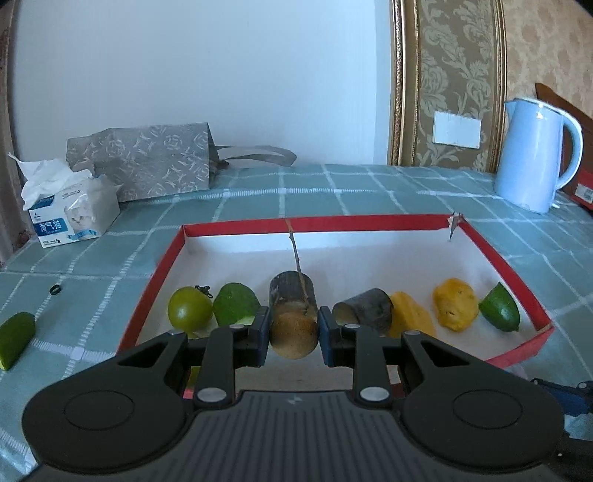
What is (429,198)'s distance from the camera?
42.7cm

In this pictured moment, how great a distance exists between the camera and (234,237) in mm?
285

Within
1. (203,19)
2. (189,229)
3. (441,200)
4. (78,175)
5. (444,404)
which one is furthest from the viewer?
(203,19)

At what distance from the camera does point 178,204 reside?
40.9 cm

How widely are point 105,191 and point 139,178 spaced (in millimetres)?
77

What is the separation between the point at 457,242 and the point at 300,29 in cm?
63.3

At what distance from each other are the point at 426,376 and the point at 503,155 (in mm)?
608

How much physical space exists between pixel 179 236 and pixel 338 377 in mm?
200

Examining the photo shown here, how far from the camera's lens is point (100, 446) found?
34 millimetres

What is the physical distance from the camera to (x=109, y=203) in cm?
35.6

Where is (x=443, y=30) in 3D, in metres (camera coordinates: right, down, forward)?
(0.387, -0.562, 0.476)

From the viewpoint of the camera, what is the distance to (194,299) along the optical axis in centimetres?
18.6

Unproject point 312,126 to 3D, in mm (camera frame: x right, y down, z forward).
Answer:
(48, -318, 688)

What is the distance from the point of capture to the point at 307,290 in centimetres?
19.0

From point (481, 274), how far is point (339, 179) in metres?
0.315

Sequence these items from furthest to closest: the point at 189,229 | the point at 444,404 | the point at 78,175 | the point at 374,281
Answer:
the point at 78,175, the point at 189,229, the point at 374,281, the point at 444,404

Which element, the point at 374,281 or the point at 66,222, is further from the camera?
the point at 66,222

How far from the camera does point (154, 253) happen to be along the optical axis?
293mm

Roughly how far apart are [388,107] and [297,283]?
0.592 metres

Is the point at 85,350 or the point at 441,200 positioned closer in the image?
the point at 85,350

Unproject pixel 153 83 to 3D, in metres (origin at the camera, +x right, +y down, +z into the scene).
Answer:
(-0.375, -0.437, 0.579)

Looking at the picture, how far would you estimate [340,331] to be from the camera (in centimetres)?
10.4

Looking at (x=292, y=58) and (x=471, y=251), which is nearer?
(x=471, y=251)
